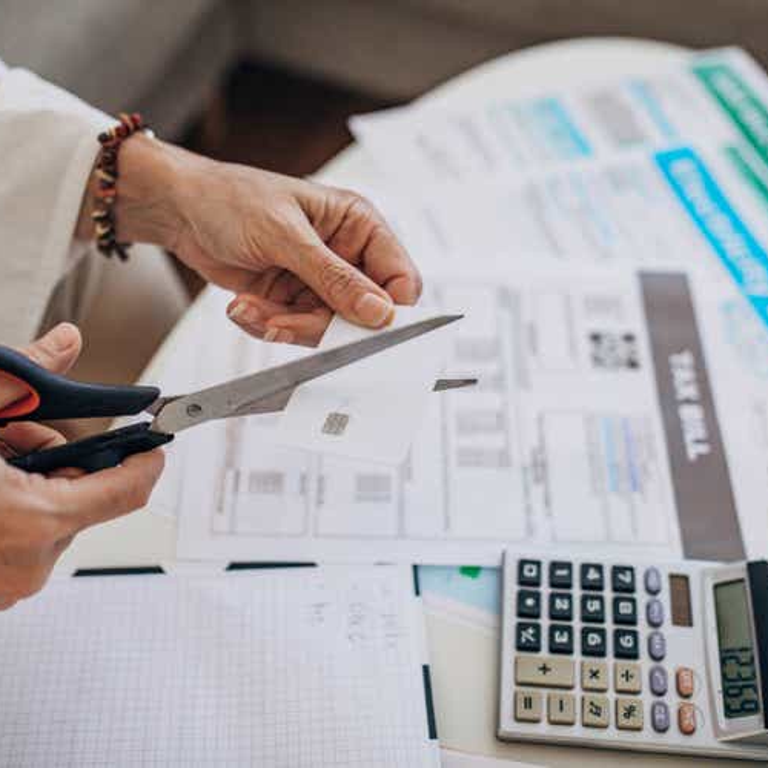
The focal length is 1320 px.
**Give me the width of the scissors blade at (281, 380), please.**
0.5 inches

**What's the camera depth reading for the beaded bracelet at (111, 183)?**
22.5 inches

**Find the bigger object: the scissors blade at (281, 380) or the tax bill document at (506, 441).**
The tax bill document

